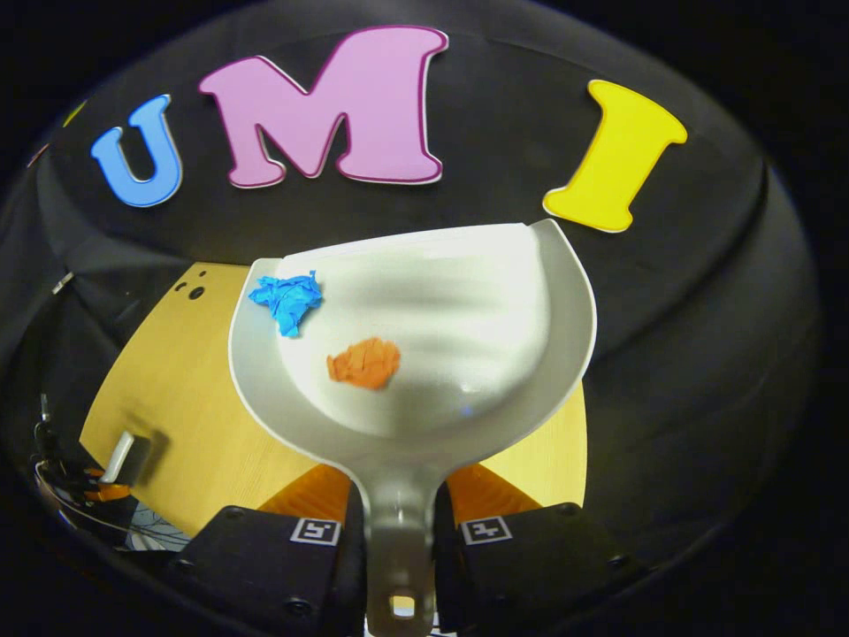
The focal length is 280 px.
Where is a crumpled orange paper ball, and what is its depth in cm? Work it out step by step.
Pixel: (365, 362)
Edge pixels: (333, 354), (398, 368)
Apparent span = √((398 − 333)² + (368 − 354)²) = 66 px
True span ≈ 4.2 cm
Depth = focal length × true span ÷ apparent span = 280 × 4.2 ÷ 66 = 17.8 cm
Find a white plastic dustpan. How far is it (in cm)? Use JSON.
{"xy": [448, 319], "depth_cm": 17.3}
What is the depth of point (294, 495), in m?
0.09
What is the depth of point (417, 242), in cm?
19.0
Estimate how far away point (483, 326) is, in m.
0.17
